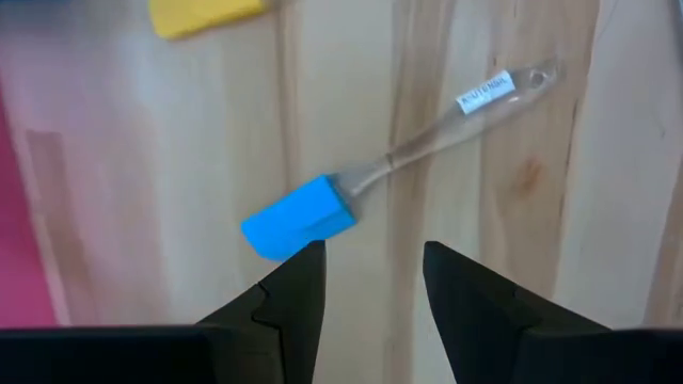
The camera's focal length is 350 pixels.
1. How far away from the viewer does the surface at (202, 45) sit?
I'd estimate 17.8 centimetres.
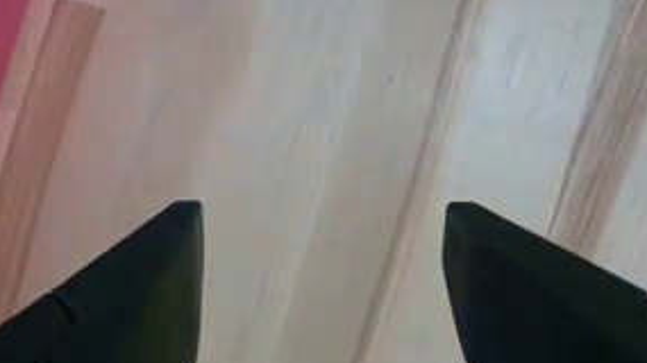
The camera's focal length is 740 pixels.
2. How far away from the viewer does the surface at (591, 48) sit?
I'd estimate 29.3 centimetres.
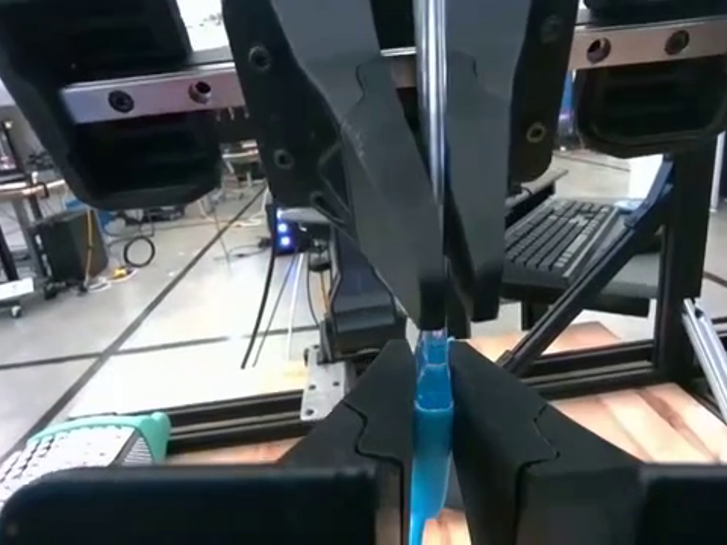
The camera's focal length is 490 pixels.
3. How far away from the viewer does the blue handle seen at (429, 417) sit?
I'd estimate 8.4 centimetres.
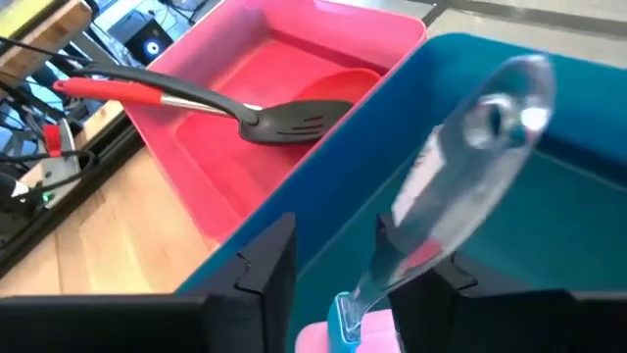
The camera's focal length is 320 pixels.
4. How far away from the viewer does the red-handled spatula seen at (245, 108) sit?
I'd estimate 27.2 centimetres.
